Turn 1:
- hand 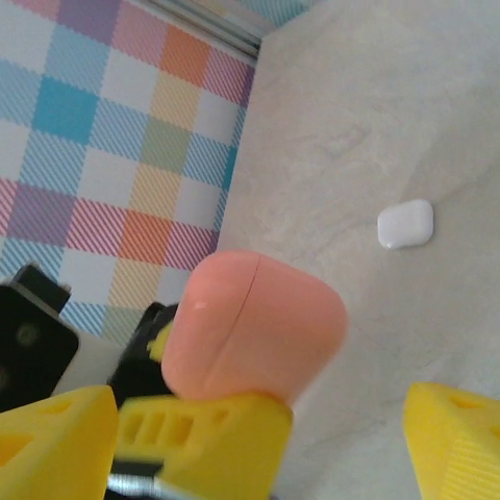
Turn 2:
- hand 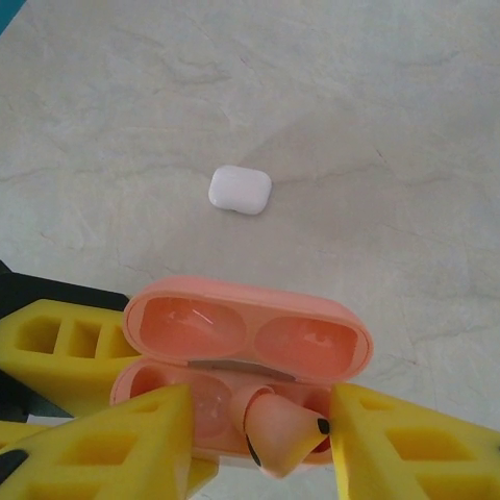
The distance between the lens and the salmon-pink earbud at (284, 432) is 8.7 cm.
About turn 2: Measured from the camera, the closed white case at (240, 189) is 39.8 cm away.
